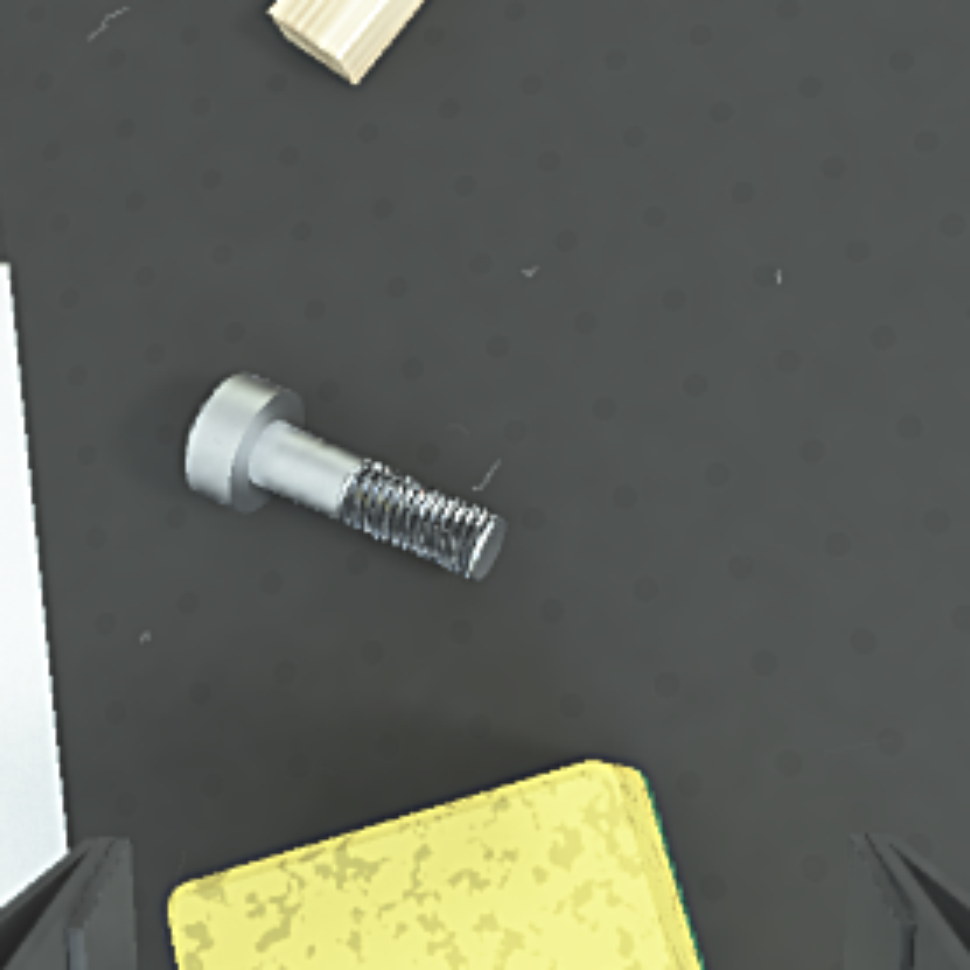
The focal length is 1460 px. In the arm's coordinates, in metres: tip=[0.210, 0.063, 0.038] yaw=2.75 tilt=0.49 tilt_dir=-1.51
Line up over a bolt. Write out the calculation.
Bolt: pixel (271, 453)
Spot straight below the gripper: (578, 889)
Gap right in the image ≈ -0.056 m
Gap up in the image ≈ 0.069 m
Image right, in the arm's axes = (cos(yaw), sin(yaw)) = (cos(2.75), sin(2.75)) = (-0.924, 0.382)
Image up, in the arm's axes = (-sin(yaw), cos(yaw)) = (-0.382, -0.924)
Move = gap right × image right + gap up × image up = -0.056 × (-0.924, 0.382) + 0.069 × (-0.382, -0.924) = (0.025, -0.085) m
Goal = tip + move = (0.210, 0.063) + (0.025, -0.085) = (0.235, -0.022) m
Distance to move = √(0.025² + (-0.085)²) = 0.089 m
Lined up to begin with (within 0.02 m)? 0.089 ≥ 0.02, so no
